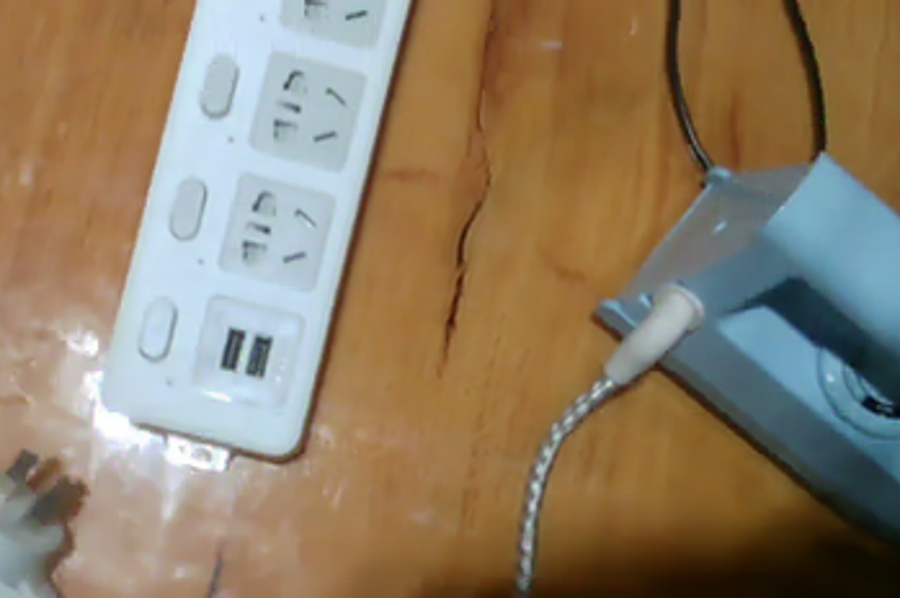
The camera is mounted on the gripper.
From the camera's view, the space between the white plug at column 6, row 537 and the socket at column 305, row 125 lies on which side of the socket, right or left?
Left.
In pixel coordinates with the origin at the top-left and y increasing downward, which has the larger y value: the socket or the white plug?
The white plug.
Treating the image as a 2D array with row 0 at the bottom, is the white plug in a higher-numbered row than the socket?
No.
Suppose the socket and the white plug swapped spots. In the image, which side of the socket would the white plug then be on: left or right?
Right.
